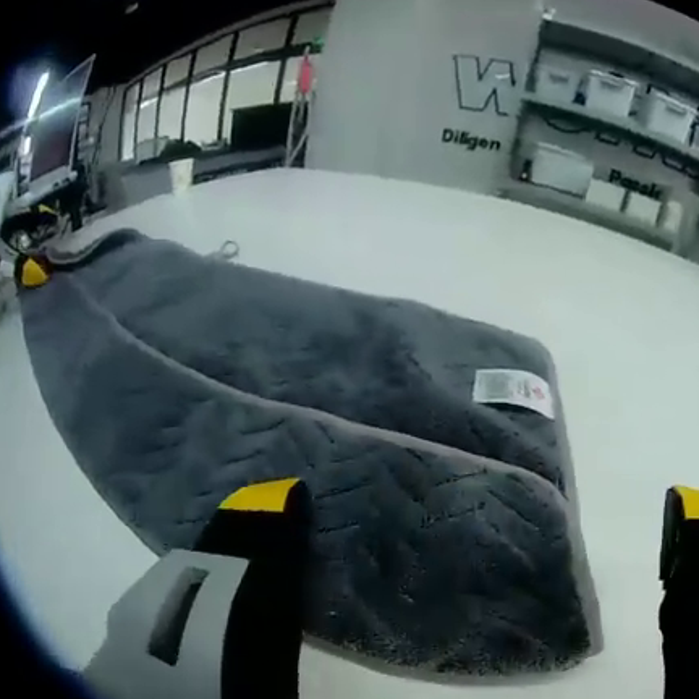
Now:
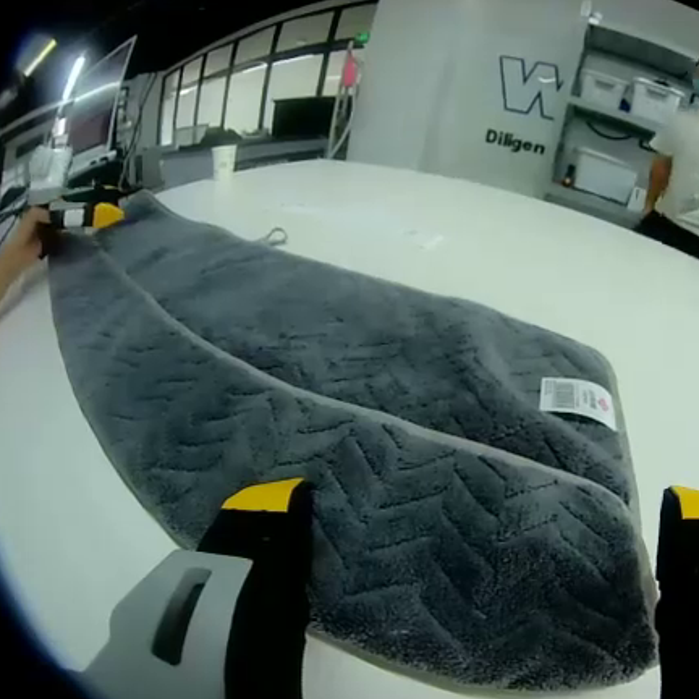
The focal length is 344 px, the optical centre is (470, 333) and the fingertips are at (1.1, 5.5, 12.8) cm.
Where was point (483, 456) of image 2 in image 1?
[409, 447]
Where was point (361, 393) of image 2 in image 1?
[301, 394]
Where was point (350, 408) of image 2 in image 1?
[288, 408]
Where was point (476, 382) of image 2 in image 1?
[408, 378]
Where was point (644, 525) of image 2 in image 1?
[583, 511]
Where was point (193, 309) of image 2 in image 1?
[150, 325]
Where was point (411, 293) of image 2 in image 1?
[352, 296]
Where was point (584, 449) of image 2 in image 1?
[515, 437]
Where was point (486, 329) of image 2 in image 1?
[421, 326]
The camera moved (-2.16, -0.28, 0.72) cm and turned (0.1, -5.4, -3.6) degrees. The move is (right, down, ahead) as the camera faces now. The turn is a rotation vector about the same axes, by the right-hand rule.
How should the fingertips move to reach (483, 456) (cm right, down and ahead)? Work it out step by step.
In image 1: (409, 447)
Lens distortion: too large to triangulate
Depth ≈ 14.3 cm
Right of the camera ≈ 0.5 cm
Down from the camera ≈ 5.4 cm
Offset = (right, down, depth) − fingertips = (0.5, 5.4, 14.3) − (1.1, 5.5, 12.8) = (-0.6, -0.1, 1.5) cm
If I closed now, would that point be between the fingertips? no
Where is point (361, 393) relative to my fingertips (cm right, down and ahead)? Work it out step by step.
In image 1: (301, 394)
Lens distortion: too large to triangulate
Depth ≈ 16.7 cm
Right of the camera ≈ -5.6 cm
Down from the camera ≈ 3.1 cm
Offset = (right, down, depth) − fingertips = (-5.6, 3.1, 16.7) − (1.1, 5.5, 12.8) = (-6.7, -2.4, 3.9) cm
If I closed now, would that point be between the fingertips? no
